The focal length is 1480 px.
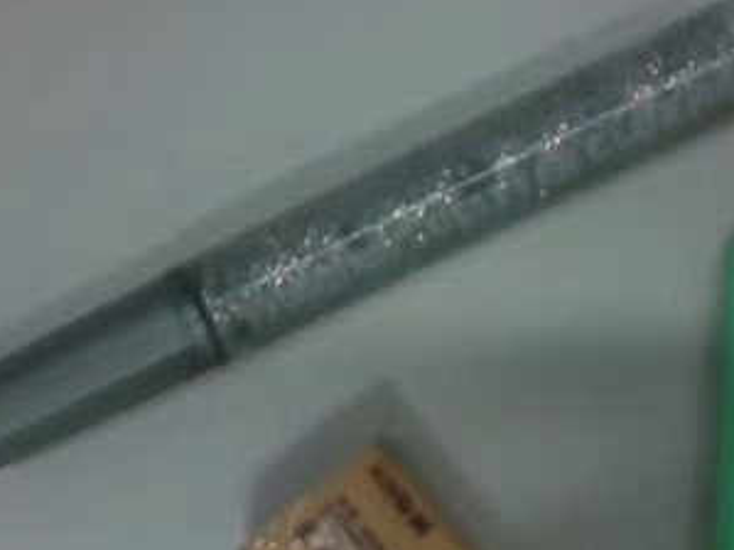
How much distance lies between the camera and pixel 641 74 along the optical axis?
18.4cm

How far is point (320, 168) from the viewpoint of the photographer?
19.4 centimetres

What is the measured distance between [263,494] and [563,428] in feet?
0.129

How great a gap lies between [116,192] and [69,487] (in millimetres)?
39

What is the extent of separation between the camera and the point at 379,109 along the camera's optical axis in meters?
0.194

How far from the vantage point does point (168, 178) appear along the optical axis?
19.4cm

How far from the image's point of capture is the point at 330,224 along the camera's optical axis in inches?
7.20

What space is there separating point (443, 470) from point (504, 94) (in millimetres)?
49

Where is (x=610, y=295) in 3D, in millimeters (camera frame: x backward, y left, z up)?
(-191, -31, -3)

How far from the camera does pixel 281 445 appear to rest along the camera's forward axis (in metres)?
0.190

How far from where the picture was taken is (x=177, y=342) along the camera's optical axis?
18.1 centimetres

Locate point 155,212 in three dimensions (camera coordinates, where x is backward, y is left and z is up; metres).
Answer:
(-0.193, 0.027, 0.008)

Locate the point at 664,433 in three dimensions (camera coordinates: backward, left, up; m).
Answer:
(-0.189, -0.038, -0.020)

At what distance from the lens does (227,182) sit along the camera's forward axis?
0.194 m

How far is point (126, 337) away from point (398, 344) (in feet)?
0.115

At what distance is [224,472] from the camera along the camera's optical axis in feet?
0.621

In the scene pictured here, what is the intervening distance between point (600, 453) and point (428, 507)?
0.025 metres
